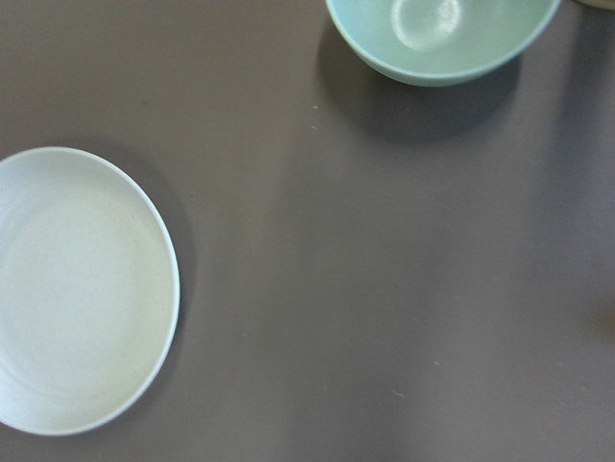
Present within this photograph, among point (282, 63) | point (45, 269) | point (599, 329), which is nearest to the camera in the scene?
point (599, 329)

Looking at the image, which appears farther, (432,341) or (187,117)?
(187,117)

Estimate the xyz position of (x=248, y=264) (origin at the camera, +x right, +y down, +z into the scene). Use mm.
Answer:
(-43, 24, 313)

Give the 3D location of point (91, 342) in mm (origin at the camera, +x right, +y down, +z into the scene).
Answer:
(-160, 83, 327)

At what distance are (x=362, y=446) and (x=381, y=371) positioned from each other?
51 millimetres

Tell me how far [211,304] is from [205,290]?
11 mm

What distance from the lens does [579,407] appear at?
10.70 inches

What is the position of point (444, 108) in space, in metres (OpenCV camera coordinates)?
(0.090, -0.081, 0.296)

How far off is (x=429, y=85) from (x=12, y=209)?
0.32 m

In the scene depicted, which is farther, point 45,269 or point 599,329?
point 45,269

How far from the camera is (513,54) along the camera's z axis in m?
0.24

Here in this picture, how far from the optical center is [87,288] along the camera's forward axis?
33.1cm

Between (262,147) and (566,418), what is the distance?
0.861ft

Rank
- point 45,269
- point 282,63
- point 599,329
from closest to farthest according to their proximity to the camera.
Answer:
point 599,329, point 282,63, point 45,269

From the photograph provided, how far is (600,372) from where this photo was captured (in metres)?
0.27

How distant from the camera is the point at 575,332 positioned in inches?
10.82

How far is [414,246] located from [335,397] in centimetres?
11.4

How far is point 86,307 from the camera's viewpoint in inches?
13.00

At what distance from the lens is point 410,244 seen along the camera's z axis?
11.60 inches

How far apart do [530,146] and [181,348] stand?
0.28m

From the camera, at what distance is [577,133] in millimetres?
281

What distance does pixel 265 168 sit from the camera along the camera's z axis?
315 mm

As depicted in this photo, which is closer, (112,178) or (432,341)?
(432,341)
